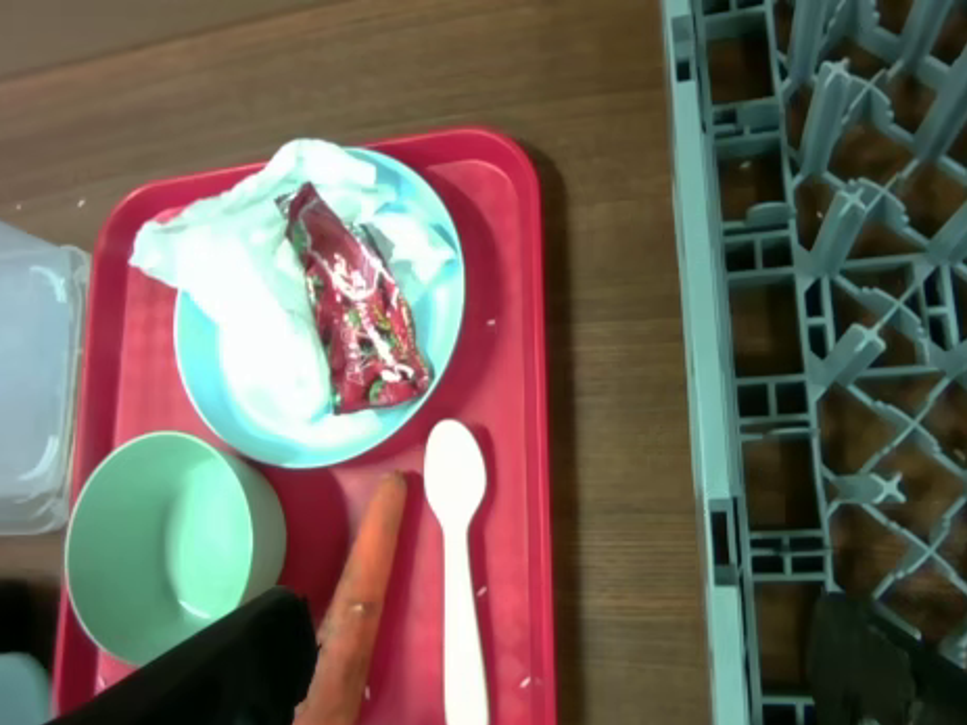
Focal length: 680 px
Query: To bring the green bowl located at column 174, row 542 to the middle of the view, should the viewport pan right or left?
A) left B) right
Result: A
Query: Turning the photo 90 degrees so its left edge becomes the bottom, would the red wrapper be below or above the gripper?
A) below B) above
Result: A
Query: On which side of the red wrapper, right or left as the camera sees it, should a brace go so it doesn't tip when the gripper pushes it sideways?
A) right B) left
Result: B
